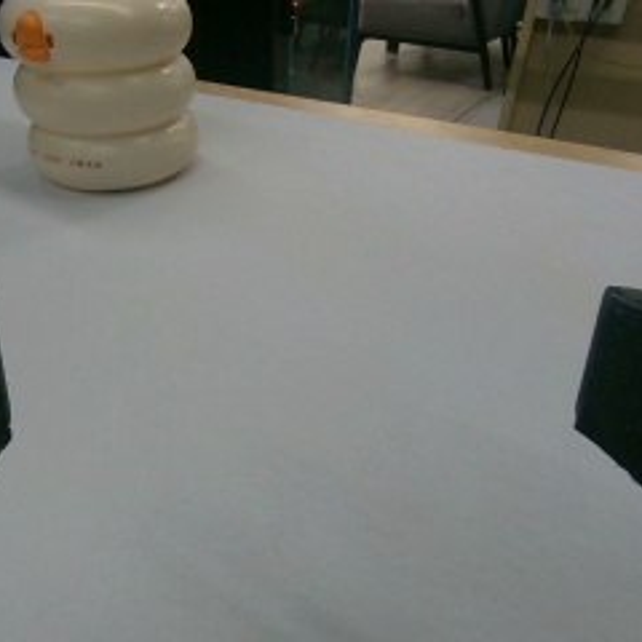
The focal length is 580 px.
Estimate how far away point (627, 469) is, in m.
0.08
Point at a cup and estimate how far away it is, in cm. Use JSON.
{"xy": [102, 92], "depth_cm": 30.0}
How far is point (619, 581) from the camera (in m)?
0.14
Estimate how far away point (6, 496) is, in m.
0.17
